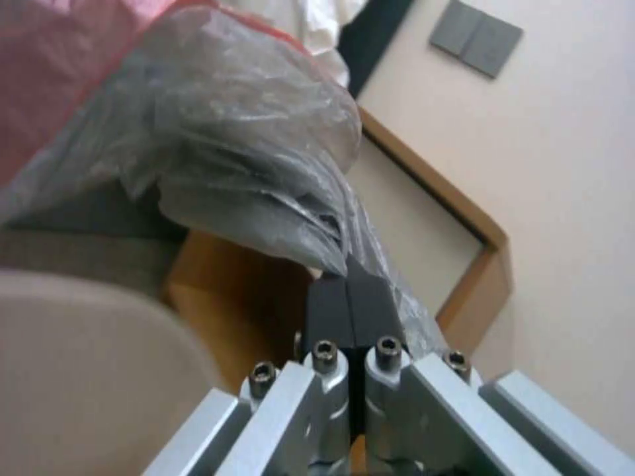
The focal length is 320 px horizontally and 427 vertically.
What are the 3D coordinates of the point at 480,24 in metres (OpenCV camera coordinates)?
(0.357, -0.355, 0.690)

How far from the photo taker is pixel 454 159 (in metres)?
0.68

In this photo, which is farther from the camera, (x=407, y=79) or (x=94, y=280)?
(x=407, y=79)

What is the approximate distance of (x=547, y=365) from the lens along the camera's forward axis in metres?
0.54

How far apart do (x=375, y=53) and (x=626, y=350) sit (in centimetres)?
66.1

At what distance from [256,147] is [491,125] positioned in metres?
0.66

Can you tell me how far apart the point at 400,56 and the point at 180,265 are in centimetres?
62.5

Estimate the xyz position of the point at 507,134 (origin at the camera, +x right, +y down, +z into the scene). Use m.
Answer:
(0.379, -0.160, 0.631)

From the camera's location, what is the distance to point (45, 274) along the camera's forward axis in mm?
499

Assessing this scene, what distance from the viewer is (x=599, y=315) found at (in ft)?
1.68

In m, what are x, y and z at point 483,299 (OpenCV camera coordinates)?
(0.207, 0.054, 0.395)

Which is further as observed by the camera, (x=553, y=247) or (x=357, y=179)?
(x=553, y=247)

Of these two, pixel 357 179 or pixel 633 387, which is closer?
pixel 357 179

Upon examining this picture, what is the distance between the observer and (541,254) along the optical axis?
1.865ft

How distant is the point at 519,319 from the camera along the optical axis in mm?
570

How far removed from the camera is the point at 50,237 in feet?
1.80

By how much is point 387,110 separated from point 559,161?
363 millimetres

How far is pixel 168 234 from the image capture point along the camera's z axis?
787 mm

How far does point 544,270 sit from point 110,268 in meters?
0.79

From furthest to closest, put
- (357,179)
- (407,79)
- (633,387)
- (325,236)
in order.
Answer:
(407,79) → (633,387) → (357,179) → (325,236)

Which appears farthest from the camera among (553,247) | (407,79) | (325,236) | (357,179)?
(407,79)

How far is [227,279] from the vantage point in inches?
26.53

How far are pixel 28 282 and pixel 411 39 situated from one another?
0.84 m
